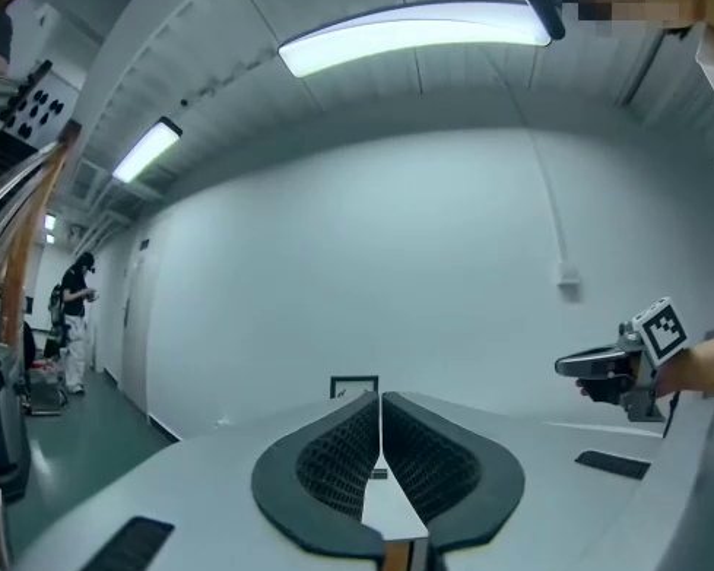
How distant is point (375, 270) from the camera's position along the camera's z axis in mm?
996

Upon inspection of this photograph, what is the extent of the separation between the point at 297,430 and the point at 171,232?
102.09 inches

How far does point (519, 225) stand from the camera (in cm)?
80.4

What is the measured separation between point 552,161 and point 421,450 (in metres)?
1.38

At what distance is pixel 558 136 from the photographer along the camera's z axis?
0.78m

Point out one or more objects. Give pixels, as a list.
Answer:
- person (75,320)

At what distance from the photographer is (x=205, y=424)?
1.22m

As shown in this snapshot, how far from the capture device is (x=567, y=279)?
66.2 centimetres

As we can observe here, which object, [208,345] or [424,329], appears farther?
[208,345]

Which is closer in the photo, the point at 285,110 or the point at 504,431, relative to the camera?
the point at 504,431

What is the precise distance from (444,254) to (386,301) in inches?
12.85

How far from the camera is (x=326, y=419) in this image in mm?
80

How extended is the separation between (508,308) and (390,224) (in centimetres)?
64.5

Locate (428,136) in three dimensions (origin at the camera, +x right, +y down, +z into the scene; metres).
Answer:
(0.386, -0.833, 1.048)

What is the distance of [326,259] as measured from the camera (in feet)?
3.62

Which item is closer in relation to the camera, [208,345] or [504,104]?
[504,104]

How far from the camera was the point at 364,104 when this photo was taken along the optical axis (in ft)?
4.17

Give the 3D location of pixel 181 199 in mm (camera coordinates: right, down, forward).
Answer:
(-1829, -884, 1897)
